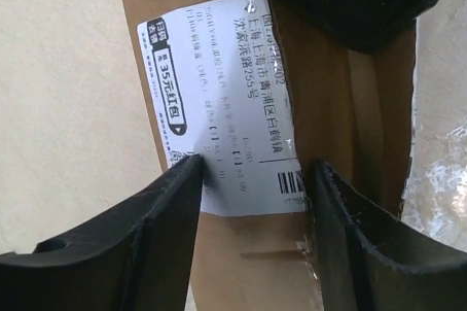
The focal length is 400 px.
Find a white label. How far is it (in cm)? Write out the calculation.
Location: (212, 56)
Edge pixels: (200, 4), (246, 214)
Size in the image = sqrt((246 - 200)^2 + (214 - 4)^2) = 215 px
Actual size ≈ 7.8 cm
Distance from the camera = focal length * actual size / size in the image = 400 * 7.8 / 215 = 14.5 cm
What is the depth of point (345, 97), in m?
0.16
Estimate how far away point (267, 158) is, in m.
0.14
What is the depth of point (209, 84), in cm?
14.4
